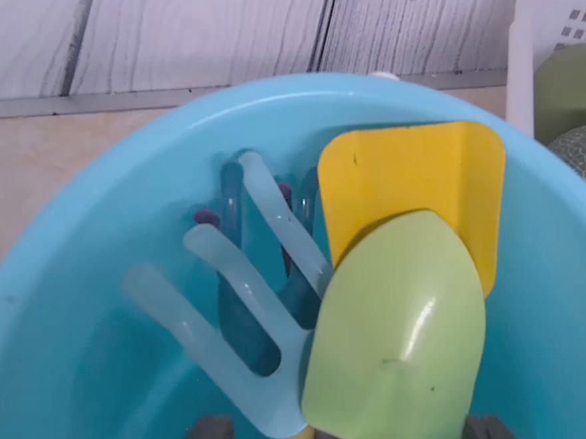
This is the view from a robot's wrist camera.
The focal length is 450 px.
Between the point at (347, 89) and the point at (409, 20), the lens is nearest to the point at (347, 89).
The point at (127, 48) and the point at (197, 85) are 6.6 centimeters apart.
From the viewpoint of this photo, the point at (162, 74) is 40.2 centimeters away.
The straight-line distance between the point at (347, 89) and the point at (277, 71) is 25.3 centimeters.
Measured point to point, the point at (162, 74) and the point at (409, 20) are 22.8 centimeters apart.
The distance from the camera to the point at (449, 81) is 42.8 centimeters.
